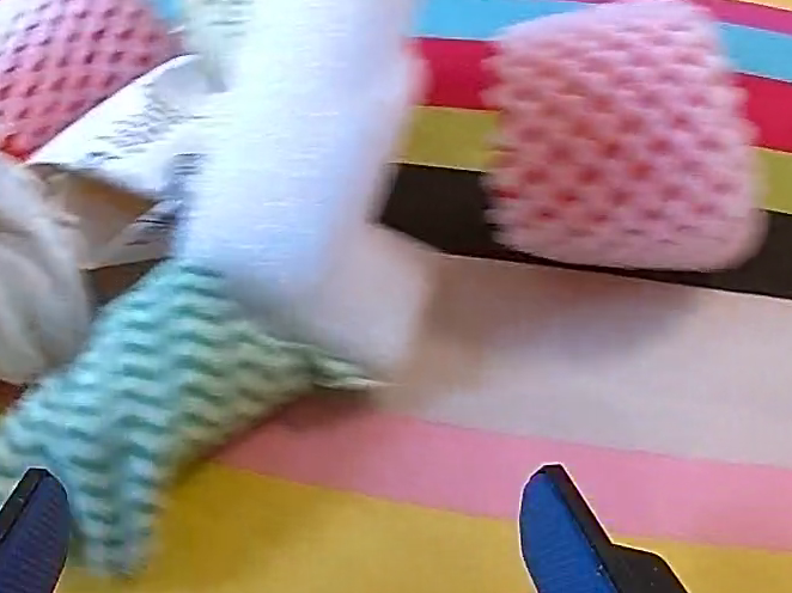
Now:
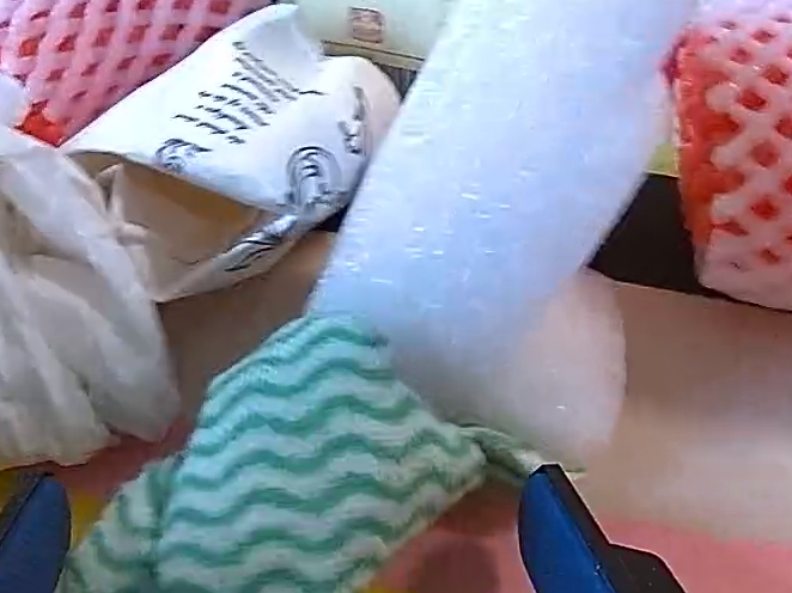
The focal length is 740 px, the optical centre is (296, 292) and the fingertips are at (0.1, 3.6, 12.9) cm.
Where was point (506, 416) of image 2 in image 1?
[316, 334]
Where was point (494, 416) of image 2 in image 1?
[306, 334]
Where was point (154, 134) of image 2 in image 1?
[83, 149]
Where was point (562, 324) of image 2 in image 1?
[357, 267]
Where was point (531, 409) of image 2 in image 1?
[336, 329]
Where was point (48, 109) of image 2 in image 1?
[18, 139]
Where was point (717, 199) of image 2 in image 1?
[506, 173]
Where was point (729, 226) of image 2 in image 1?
[515, 194]
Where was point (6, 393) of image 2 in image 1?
out of view
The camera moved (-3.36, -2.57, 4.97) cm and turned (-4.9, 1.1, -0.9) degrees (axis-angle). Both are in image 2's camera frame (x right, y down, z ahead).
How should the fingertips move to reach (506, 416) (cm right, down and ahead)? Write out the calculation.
Match in image 1: (316, 334)
Lens distortion: small
With the camera's turn undone = (316, 334) rotated by (4.9, -1.1, 0.9) degrees = (302, 271)
Parallax in x = 302 − 506 = -204 px
Pixels from centre = 302 − 296 = 6 px
Depth = (focal length × move right − pixels from centre × move ahead) / parallax = (740 × (-3.36) − 6 × 4.97) / (-204) = (-2486.4 − 29.82) / (-204) = -2516.22 / (-204) = 12.3 cm
Right of the camera ≈ 3.7 cm
Down from the camera ≈ 2.2 cm
From the fingertips = (right, down, depth) − fingertips = (3.7, 2.2, 12.3) − (0.1, 3.6, 12.9) = (3.6, -1.4, -0.6) cm
Is that point where the fingertips would close? maybe
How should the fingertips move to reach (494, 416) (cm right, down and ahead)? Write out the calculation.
Match in image 1: (306, 334)
Lens distortion: small
With the camera's turn undone = (306, 334) rotated by (4.9, -1.1, 0.9) degrees = (292, 271)
Parallax in x = 292 − 494 = -202 px
Pixels from centre = 292 − 296 = -4 px
Depth = (focal length × move right − pixels from centre × move ahead) / parallax = (740 × (-3.36) − (-4) × 4.97) / (-202) = (-2486.4 − (-19.88)) / (-202) = -2466.52 / (-202) = 12.2 cm
Right of the camera = (x − centre x) × depth / focal length = (494 − 296) × 12.2 / 740 = 3.3 cm
Down from the camera = (y − centre y) × depth / focal length = (416 − 292) × 12.2 / 740 = 2.0 cm
From the fingertips = (right, down, depth) − fingertips = (3.3, 2.0, 12.2) − (0.1, 3.6, 12.9) = (3.2, -1.6, -0.7) cm
Is that point where the fingertips would close? maybe
